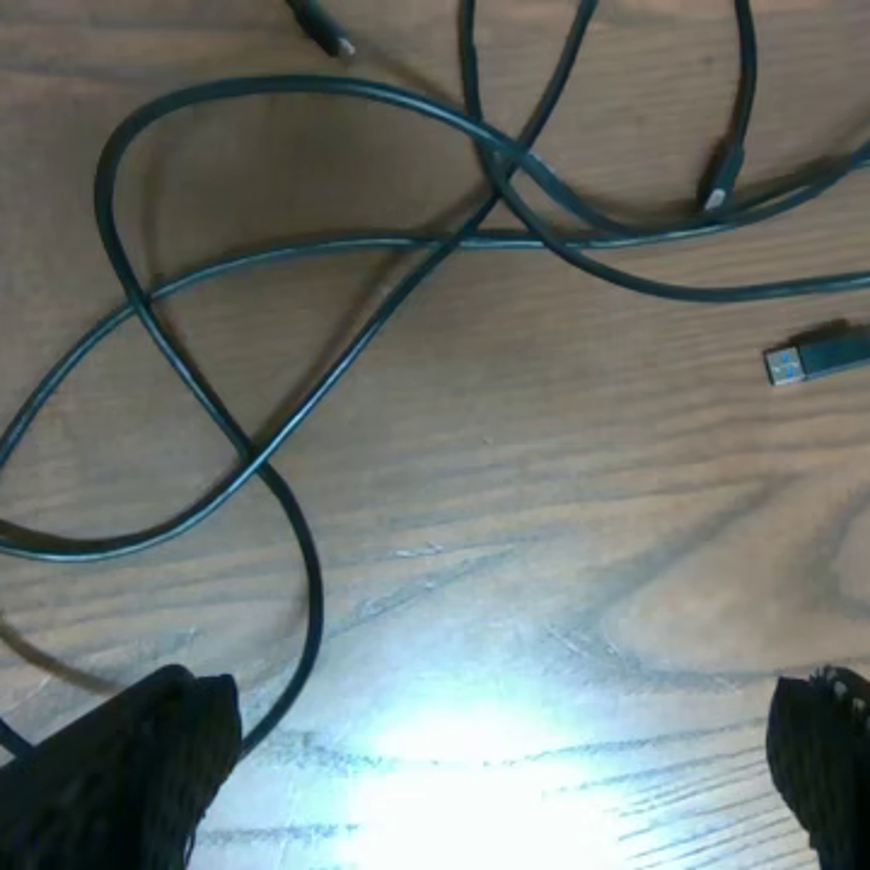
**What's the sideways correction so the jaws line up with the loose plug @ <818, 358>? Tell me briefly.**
Approximately 11.8 cm right.

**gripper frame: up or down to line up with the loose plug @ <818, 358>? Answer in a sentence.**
The gripper should go down.

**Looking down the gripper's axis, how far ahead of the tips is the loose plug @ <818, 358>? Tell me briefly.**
Roughly 21.1 cm.

